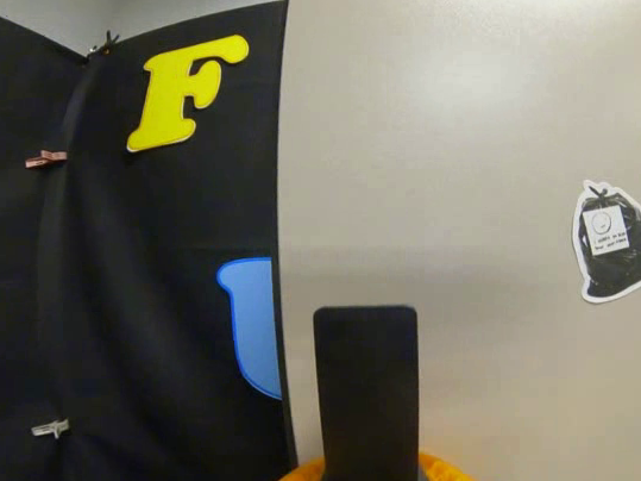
quick q: the handle at (368, 417) farther from cam than the point at (255, 110)?
a. No
b. Yes
a.
does the camera sit more than 30 centimetres from the point at (592, 278)
a. Yes
b. No
b.
Could you check if the point at (491, 236) is closer to the camera than 20 centimetres?
a. No
b. Yes
b.
For this image, determine the depth of the point at (397, 395).
a. 5.1 centimetres
b. 10.0 centimetres
b.
Depth reading at the point at (337, 232)?
a. 49.5 centimetres
b. 21.0 centimetres
c. 13.7 centimetres
d. 32.3 centimetres
c.
Estimate how far from the lens the point at (167, 325) is.
a. 65.0 centimetres
b. 95.3 centimetres
a.
Find the depth of the point at (156, 158).
a. 70.0 centimetres
b. 47.2 centimetres
a.
